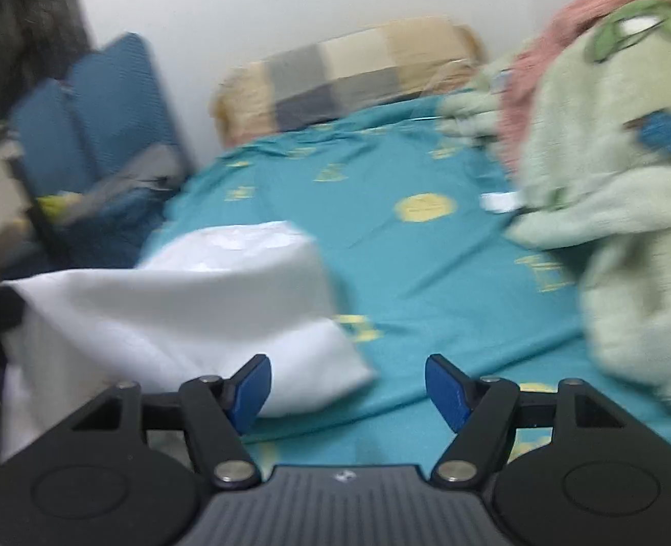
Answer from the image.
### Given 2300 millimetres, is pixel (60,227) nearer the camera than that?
Yes

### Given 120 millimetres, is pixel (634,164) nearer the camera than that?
No

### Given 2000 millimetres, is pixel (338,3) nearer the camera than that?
Yes

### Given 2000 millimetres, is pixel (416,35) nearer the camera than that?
Yes

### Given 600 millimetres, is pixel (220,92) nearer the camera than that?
No

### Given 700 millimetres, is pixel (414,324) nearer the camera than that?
Yes

